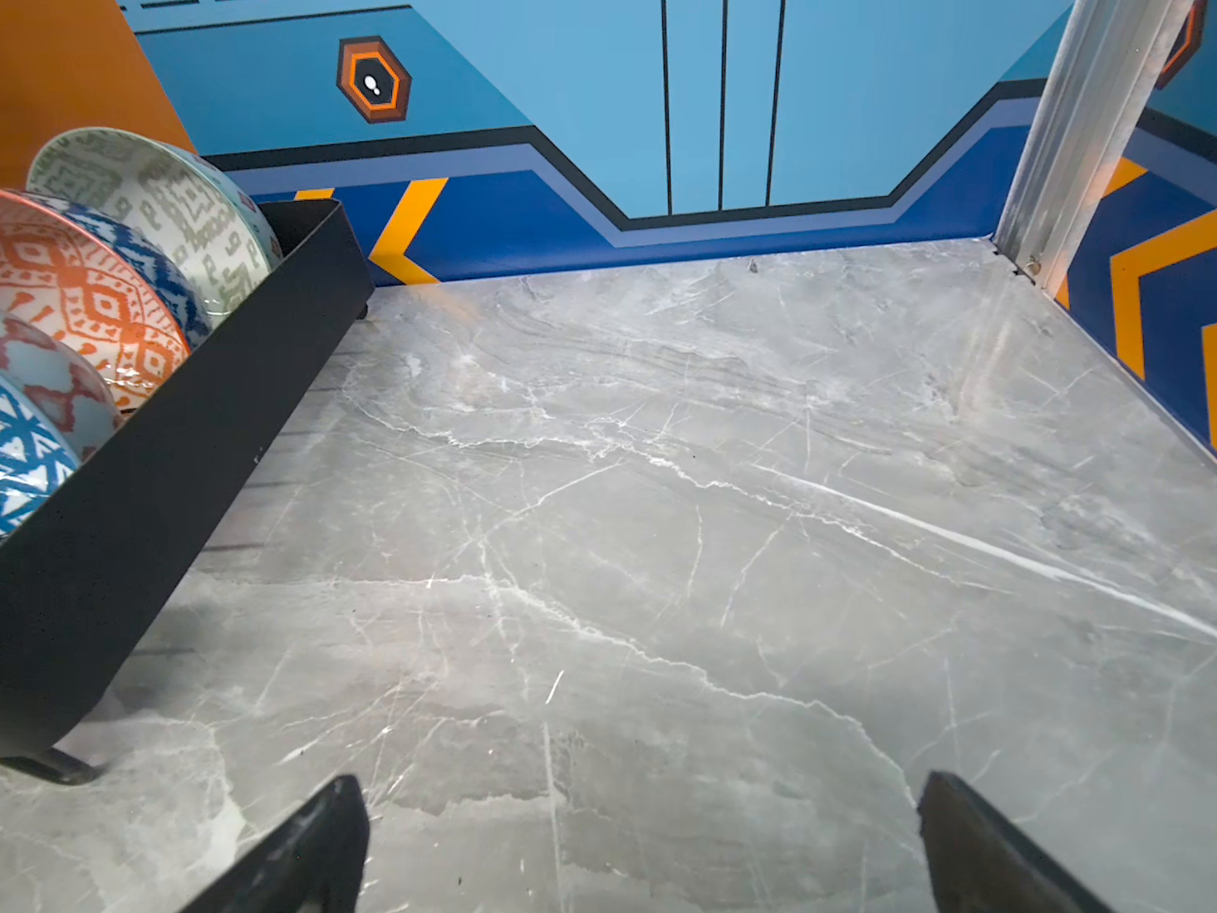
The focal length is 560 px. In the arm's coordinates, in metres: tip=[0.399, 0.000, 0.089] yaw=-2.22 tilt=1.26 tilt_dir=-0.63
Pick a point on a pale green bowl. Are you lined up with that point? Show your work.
Pale green bowl: at (165, 198)
Spot straight below the gripper: (657, 909)
Offset right in the image ≈ -0.262 m
Offset up in the image ≈ 0.297 m
Image right, in the arm's axes = (cos(yaw), sin(yaw)) = (cos(-2.22), sin(-2.22)) = (-0.605, -0.797)
Image up, in the arm's axes = (-sin(yaw), cos(yaw)) = (0.797, -0.605)
Move = offset right × image right + offset up × image up = -0.262 × (-0.605, -0.797) + 0.297 × (0.797, -0.605) = (0.395, 0.029) m
New position = tip + move = (0.399, 0.000) + (0.395, 0.029) = (0.794, 0.029) m
Length of the move = √(0.395² + 0.029²) = 0.396 m
Lined up (within 0.02 m)? 0.396 ≥ 0.02, so no
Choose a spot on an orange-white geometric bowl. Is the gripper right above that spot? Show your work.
Orange-white geometric bowl: at (36, 268)
Spot straight below the gripper: (657, 909)
Offset right in the image ≈ -0.275 m
Offset up in the image ≈ 0.218 m
Image right, in the arm's axes = (cos(yaw), sin(yaw)) = (cos(-2.22), sin(-2.22)) = (-0.605, -0.797)
Image up, in the arm's axes = (-sin(yaw), cos(yaw)) = (0.797, -0.605)
Move = offset right × image right + offset up × image up = -0.275 × (-0.605, -0.797) + 0.218 × (0.797, -0.605) = (0.340, 0.087) m
New position = tip + move = (0.399, 0.000) + (0.340, 0.087) = (0.739, 0.087) m
Length of the move = √(0.340² + 0.087²) = 0.351 m
Lined up (within 0.02 m)? 0.351 ≥ 0.02, so no
